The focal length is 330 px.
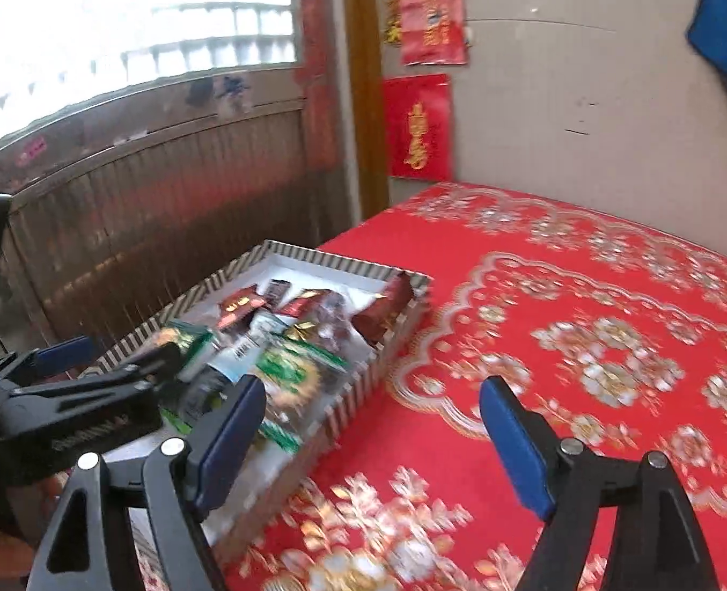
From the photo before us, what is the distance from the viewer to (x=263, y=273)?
0.408 meters

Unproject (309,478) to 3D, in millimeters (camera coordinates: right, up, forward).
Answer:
(-37, -122, 195)

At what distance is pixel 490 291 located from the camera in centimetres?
35.1

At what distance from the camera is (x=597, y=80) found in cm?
41.5

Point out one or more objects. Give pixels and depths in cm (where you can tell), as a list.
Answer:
- pale tiled wall (590,104): 45.1 cm
- red cloth (590,357): 25.1 cm
- bright window (134,19)

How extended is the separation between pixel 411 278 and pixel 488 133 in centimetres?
49.8

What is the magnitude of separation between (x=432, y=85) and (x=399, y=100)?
9.6 centimetres

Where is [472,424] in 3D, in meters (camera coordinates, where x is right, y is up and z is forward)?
(0.079, -0.094, 0.218)

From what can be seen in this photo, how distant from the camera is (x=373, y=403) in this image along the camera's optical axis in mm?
244

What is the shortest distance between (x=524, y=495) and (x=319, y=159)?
0.742m

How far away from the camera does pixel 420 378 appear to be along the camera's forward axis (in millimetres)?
262

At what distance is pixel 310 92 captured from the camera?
0.608 metres

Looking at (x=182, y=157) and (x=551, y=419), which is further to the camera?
(x=182, y=157)

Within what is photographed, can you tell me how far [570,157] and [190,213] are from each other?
73.4 centimetres

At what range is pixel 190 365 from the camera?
0.783 ft

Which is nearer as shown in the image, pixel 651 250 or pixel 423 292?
pixel 423 292

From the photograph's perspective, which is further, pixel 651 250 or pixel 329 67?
pixel 329 67

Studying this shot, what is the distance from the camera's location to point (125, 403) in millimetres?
102
